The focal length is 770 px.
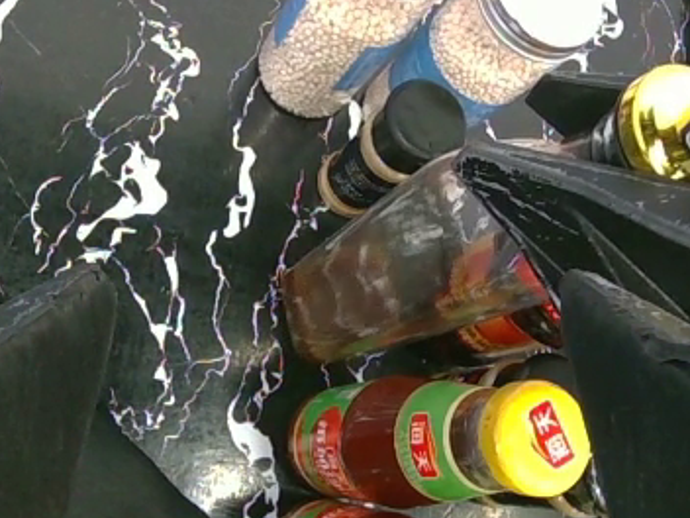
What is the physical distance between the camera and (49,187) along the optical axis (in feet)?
1.239

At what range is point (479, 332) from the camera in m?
0.369

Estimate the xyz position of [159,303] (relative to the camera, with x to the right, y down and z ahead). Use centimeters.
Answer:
(-9.2, 2.1, 38.5)

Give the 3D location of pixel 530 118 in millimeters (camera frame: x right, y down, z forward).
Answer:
(119, -90, 485)

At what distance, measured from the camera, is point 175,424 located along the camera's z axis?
1.235 ft

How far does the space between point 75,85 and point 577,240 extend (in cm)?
30.0

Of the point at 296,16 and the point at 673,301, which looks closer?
the point at 673,301

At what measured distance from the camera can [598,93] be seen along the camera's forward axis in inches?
7.91

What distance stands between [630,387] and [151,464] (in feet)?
0.906

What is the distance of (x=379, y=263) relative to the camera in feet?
0.989

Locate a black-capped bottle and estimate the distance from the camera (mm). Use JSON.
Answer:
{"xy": [398, 144], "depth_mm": 335}

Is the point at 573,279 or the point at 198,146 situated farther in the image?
the point at 198,146

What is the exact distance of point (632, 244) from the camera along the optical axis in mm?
168

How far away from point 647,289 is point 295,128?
291 millimetres

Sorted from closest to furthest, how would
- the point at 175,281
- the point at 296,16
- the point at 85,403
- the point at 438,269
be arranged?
1. the point at 85,403
2. the point at 438,269
3. the point at 296,16
4. the point at 175,281

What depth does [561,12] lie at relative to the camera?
1.056 feet

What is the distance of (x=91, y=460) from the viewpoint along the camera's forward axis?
0.331 metres

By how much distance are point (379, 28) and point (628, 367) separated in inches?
10.04
